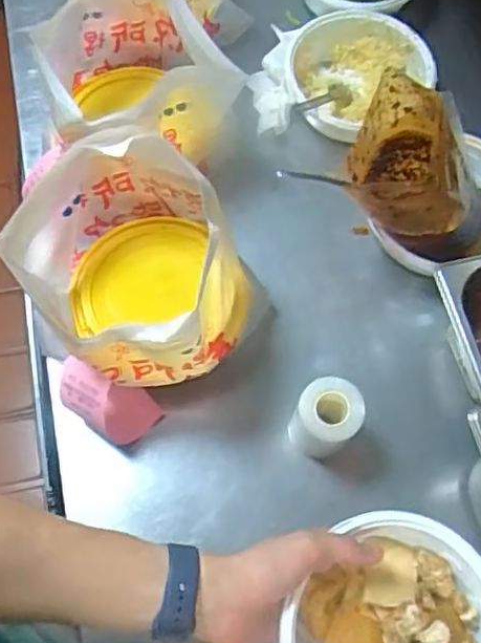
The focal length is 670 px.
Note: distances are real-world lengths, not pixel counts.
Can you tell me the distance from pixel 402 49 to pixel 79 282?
481mm

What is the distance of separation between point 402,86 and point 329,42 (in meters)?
0.223

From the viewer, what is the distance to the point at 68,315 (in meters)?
0.627

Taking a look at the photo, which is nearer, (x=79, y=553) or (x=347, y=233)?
(x=79, y=553)

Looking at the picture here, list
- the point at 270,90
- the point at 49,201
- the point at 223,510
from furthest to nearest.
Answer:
the point at 270,90 > the point at 223,510 > the point at 49,201

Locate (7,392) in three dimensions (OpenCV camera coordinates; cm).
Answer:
(-51.3, 15.7, 148.9)

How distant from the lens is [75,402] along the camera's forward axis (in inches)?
23.53

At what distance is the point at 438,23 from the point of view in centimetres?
89.5

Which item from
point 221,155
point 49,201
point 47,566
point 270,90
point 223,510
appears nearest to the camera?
point 47,566

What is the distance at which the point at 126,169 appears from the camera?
622mm

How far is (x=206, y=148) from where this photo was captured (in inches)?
27.95

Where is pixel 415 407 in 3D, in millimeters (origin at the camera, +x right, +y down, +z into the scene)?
(183, 90, 700)

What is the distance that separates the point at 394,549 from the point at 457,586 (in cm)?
5.3

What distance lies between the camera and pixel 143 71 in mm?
740

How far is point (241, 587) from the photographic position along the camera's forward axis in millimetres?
450

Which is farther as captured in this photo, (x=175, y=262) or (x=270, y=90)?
(x=270, y=90)

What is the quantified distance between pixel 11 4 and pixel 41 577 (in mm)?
745

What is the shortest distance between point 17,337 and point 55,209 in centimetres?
103.1

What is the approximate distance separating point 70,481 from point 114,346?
160 millimetres

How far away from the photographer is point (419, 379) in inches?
27.47

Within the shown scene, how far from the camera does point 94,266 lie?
2.173ft

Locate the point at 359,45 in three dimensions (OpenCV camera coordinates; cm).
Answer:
(14.5, -33.6, 80.8)

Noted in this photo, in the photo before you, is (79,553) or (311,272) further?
(311,272)
